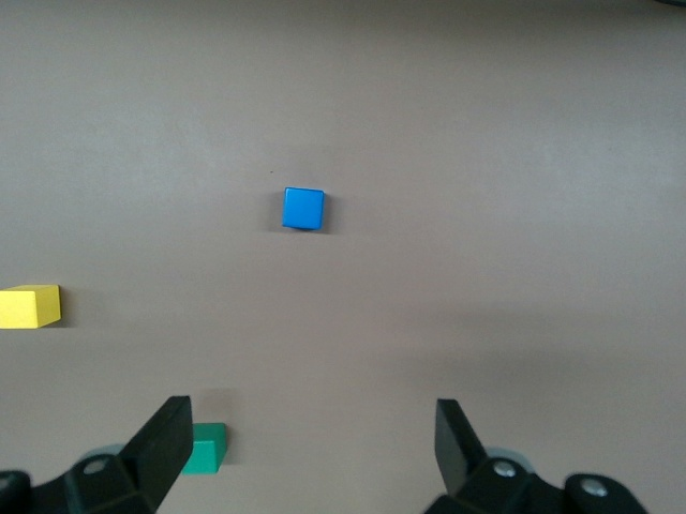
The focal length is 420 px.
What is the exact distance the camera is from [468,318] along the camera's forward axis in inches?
23.78

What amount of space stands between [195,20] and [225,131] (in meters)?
0.148

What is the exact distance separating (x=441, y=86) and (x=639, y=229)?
35.6 cm

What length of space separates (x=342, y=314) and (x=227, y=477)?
0.304 m

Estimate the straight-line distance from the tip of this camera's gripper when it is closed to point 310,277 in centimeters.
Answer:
42.9

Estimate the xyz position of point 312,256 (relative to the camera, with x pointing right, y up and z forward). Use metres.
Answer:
(-0.047, 0.003, 0.586)

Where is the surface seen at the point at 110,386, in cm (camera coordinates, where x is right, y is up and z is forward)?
(-34.1, -18.5, 59.8)

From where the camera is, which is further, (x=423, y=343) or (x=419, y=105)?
(x=423, y=343)

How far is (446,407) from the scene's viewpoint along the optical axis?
154mm

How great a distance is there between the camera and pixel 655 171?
58.9 centimetres

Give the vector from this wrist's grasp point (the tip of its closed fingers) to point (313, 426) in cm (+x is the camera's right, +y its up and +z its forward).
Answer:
(-3.7, -19.1, 45.1)

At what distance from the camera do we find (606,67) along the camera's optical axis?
0.570 meters

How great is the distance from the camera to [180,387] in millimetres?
601

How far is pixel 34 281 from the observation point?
57.7 cm

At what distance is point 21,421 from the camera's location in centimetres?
59.8

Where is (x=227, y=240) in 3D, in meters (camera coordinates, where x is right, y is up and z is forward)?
(-0.165, 0.026, 0.580)

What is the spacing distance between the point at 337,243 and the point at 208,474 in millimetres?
399

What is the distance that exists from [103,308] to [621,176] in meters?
0.762

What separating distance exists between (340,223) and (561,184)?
0.319 meters

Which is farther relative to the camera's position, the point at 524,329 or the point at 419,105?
the point at 524,329

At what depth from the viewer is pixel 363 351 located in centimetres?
60.4

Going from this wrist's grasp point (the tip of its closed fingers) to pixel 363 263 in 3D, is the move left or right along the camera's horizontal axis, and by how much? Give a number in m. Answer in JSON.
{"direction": "right", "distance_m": 0.037}

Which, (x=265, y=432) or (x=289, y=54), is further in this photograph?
(x=265, y=432)

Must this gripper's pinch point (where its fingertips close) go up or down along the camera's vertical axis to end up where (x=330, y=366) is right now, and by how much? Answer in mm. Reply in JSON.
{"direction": "down", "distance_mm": 98}

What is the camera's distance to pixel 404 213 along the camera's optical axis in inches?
22.97
